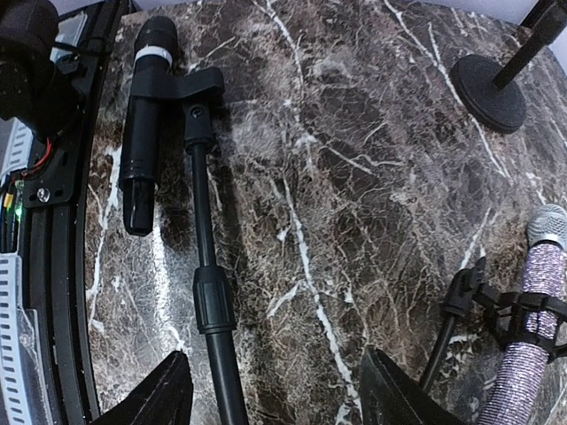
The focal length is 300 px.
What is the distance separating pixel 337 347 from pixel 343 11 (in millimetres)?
367

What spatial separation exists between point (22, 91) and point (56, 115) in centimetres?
5.8

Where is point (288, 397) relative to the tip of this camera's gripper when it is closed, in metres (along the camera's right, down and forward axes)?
(0.010, 0.089, 0.109)

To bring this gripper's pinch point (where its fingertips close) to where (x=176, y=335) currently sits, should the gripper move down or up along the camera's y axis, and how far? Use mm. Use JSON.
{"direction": "down", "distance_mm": 42}

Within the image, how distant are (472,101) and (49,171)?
17.38 inches

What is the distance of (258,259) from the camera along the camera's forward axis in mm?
230

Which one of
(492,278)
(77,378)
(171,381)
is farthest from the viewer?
(492,278)

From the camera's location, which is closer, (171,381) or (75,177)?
(171,381)

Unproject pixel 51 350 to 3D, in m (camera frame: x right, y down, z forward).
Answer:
(-0.202, 0.124, 0.203)

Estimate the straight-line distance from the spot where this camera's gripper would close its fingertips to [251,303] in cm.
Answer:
13.0

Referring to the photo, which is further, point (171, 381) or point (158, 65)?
point (158, 65)

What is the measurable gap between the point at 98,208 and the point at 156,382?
0.213 meters

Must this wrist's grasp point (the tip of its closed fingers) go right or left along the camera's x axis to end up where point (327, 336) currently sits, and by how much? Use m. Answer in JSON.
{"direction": "right", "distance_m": 0.039}

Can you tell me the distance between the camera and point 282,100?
0.269 m

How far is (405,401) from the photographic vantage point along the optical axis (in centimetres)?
6.1

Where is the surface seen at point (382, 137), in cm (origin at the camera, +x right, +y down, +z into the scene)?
(9.8, -6.9, 26.2)

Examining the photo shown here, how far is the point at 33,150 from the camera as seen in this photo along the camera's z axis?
0.242m

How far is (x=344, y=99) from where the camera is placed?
10.70 inches

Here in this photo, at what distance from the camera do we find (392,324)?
219 mm

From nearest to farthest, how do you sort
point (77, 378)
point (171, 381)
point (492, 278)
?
point (171, 381)
point (77, 378)
point (492, 278)

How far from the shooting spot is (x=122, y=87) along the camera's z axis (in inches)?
10.72

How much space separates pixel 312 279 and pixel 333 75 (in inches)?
7.78

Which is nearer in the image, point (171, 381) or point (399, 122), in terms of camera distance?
point (171, 381)

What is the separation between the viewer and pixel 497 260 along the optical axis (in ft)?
0.766

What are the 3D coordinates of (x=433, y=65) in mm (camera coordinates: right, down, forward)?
(184, -171, 292)

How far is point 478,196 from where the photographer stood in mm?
250

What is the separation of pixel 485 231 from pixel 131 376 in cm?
33.8
